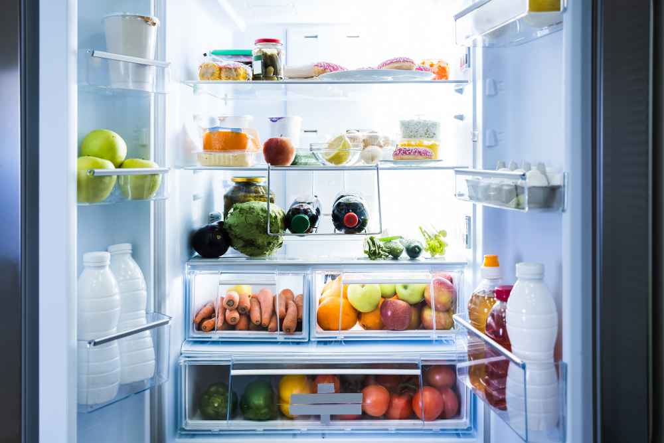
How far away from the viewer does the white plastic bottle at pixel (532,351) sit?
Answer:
Maybe 1.526 meters.
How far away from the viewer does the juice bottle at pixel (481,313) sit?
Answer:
Maybe 1.739 meters.
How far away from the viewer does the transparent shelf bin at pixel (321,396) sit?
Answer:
Maybe 1.991 meters.
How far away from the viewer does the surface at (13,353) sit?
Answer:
Maybe 1.484 meters.
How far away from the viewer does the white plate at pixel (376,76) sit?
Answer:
Maybe 2.008 meters.
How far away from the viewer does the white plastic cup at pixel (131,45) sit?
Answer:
Maybe 1.695 meters.
